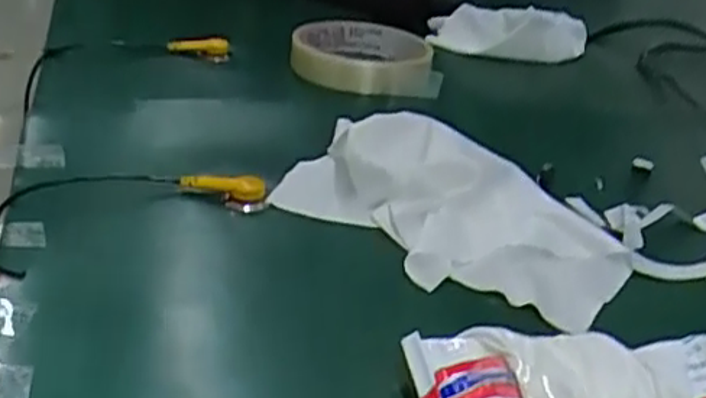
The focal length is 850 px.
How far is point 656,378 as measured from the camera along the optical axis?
0.303 metres

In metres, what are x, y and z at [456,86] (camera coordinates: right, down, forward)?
(0.068, -0.074, 0.562)

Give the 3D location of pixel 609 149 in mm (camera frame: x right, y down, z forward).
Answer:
(141, -27, 469)

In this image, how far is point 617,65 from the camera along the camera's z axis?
0.635m

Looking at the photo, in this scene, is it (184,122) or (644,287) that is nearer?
(644,287)

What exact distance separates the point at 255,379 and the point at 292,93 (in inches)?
9.17

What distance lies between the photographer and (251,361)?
11.97 inches

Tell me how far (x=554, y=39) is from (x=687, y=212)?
0.240 metres

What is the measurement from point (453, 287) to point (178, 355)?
0.123 meters

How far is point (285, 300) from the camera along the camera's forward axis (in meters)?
0.336

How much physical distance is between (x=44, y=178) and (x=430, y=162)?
0.180m

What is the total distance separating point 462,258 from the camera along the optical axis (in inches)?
15.06

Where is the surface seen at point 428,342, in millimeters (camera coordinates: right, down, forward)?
(27, 52, 308)

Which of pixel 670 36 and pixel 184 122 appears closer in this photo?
pixel 184 122

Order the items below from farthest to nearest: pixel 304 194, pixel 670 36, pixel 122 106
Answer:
pixel 670 36 → pixel 122 106 → pixel 304 194

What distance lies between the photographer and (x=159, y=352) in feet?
1.022

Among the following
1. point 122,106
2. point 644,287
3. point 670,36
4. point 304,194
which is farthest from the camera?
point 670,36

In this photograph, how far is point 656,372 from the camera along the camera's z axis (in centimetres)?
30.5

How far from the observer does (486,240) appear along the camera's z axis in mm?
388

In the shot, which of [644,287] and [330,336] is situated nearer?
[330,336]

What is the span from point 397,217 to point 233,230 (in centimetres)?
7.8

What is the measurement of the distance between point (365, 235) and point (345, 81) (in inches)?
6.67

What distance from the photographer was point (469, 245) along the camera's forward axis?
1.272 feet
